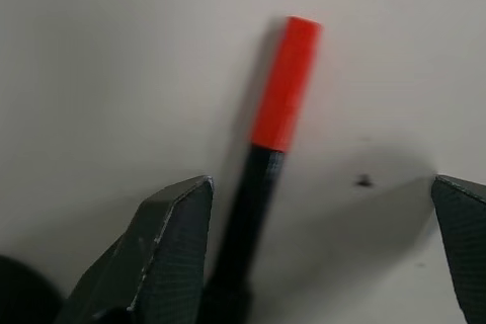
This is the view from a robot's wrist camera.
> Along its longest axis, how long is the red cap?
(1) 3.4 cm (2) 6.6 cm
1
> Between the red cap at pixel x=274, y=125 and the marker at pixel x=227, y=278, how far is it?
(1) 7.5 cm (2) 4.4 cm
2
